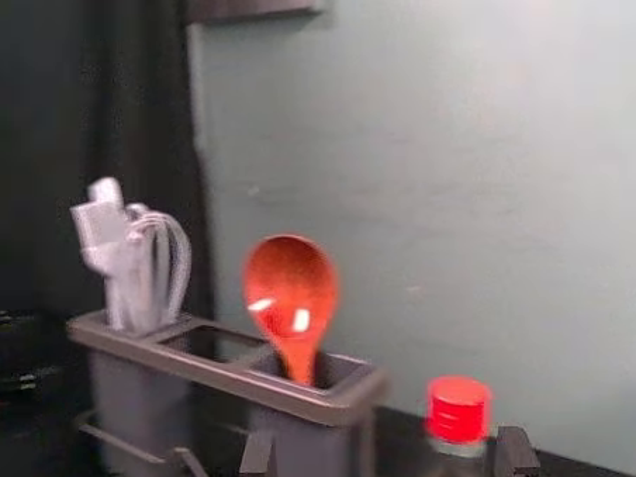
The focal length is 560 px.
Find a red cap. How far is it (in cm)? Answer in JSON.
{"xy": [459, 400], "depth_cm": 27.5}
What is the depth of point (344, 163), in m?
0.91
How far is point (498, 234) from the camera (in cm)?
81.1
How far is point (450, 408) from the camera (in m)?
0.27
